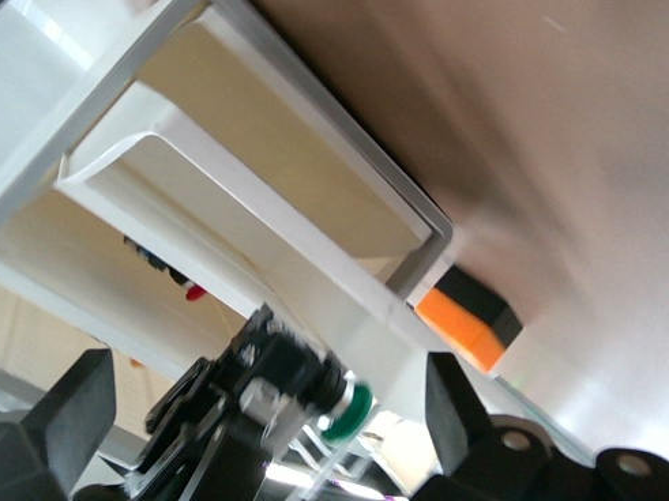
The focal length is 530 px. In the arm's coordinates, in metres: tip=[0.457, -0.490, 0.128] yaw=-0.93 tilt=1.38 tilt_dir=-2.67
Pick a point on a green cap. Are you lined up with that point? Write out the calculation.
Green cap: at (353, 402)
Where the gripper would land if lowered straight down: (524, 72)
Gap right in the picture ≈ 0.046 m (as if seen from straight overhead; perspective puts the point's pixel left of the landing spot)
Gap up in the picture ≈ -0.100 m
Picture right, in the arm's axes = (cos(yaw), sin(yaw)) = (cos(-0.93), sin(-0.93)) = (0.598, -0.802)
Picture up, in the arm's axes = (-sin(yaw), cos(yaw)) = (0.802, 0.598)
Move = gap right × picture right + gap up × picture up = 0.046 × (0.598, -0.802) + (-0.100) × (0.802, 0.598) = (-0.053, -0.097) m
Goal = tip + move = (0.457, -0.490) + (-0.053, -0.097) = (0.404, -0.587) m
Distance to move = √((-0.053)² + (-0.097)²) = 0.111 m
Lined up (within 0.02 m)? 0.111 ≥ 0.02, so no
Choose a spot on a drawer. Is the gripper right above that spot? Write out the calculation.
Drawer: at (271, 217)
Where the gripper would land if lowered straight down: (524, 72)
Gap right in the picture ≈ -0.041 m
Gap up in the picture ≈ -0.067 m
Picture right, in the arm's axes = (cos(yaw), sin(yaw)) = (cos(-0.93), sin(-0.93)) = (0.598, -0.802)
Picture up, in the arm's axes = (-sin(yaw), cos(yaw)) = (0.802, 0.598)
Move = gap right × picture right + gap up × picture up = -0.041 × (0.598, -0.802) + (-0.067) × (0.802, 0.598) = (-0.078, -0.007) m
Goal = tip + move = (0.457, -0.490) + (-0.078, -0.007) = (0.379, -0.497) m
Distance to move = √((-0.078)² + (-0.007)²) = 0.078 m
Lined up (within 0.02 m)? 0.078 ≥ 0.02, so no
